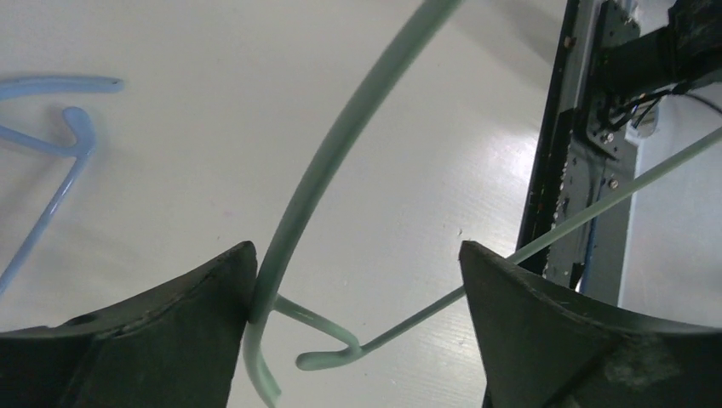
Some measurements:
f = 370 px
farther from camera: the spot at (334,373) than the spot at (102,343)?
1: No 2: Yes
2: Yes
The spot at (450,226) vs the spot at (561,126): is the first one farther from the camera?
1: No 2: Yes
1: No
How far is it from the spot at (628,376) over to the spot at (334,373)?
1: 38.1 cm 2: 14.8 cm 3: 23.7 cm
3: 23.7 cm
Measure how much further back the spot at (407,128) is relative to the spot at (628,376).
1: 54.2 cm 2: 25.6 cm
2: 25.6 cm
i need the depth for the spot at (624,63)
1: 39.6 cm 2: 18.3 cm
1: 39.6 cm
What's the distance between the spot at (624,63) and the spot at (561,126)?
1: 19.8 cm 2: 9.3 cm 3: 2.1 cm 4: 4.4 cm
2: 9.3 cm
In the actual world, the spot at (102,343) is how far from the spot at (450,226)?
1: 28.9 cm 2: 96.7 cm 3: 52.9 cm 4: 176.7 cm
1: 28.9 cm
